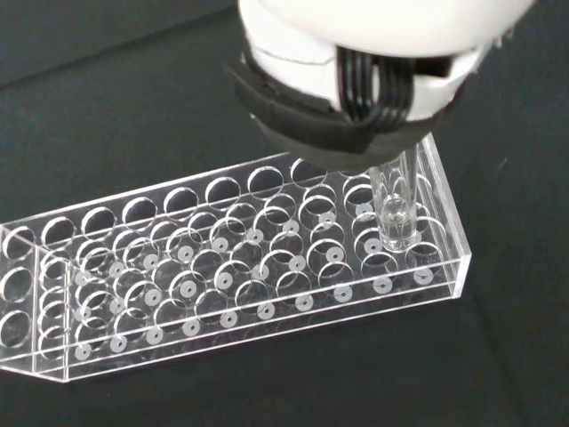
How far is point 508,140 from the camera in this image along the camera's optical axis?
0.34 metres

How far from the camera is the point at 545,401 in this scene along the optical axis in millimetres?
281

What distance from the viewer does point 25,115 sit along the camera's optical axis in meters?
0.44

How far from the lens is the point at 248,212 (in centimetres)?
35.4

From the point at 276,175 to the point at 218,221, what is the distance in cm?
4.9

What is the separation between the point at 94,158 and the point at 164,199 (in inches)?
3.85

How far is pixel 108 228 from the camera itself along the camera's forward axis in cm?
37.1

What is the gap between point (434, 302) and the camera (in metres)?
0.31

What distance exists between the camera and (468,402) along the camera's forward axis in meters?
0.29

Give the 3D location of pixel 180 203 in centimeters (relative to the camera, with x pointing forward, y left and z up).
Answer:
(36.5, 7.2, 0.7)

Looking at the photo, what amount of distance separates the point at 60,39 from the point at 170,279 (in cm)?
25.5

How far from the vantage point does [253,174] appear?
0.34 meters

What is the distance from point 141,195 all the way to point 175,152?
80 millimetres

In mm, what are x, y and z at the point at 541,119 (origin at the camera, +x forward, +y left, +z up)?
(341, -158, 59)

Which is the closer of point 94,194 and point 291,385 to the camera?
point 291,385

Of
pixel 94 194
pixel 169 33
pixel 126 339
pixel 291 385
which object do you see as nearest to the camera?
pixel 291 385

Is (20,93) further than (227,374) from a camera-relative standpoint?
Yes
